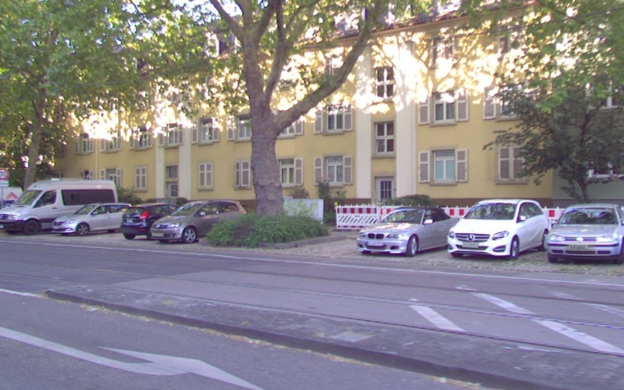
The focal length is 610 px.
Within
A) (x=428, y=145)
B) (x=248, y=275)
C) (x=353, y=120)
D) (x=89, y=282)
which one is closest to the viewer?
(x=89, y=282)

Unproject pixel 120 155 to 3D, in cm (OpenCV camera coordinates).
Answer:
(-1438, -288, 4587)

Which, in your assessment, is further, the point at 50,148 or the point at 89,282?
the point at 50,148

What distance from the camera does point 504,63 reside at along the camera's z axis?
28.7 meters

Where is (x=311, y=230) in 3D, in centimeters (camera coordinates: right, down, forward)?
(0, 124, 2188)

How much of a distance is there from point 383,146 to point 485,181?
5.93m

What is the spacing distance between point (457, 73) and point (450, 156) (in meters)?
4.04

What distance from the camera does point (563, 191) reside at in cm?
2672

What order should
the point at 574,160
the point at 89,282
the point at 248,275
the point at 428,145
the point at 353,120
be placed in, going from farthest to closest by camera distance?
the point at 353,120 → the point at 428,145 → the point at 574,160 → the point at 248,275 → the point at 89,282

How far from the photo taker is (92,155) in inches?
1886

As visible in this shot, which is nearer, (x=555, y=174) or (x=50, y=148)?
(x=555, y=174)

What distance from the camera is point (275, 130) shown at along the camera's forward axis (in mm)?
22257

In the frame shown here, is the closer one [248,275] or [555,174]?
[248,275]

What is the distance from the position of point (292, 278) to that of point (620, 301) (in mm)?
5555

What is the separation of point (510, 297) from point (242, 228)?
42.5 ft

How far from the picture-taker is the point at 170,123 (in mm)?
42483

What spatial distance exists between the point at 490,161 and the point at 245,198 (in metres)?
15.9

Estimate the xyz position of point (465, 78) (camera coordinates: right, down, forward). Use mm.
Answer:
(7587, -5571, 29953)

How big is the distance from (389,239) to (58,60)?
53.6 ft

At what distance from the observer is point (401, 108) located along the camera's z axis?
104 ft

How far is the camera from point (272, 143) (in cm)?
2229

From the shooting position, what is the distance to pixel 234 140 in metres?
39.0

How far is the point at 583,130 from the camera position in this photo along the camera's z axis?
968 inches
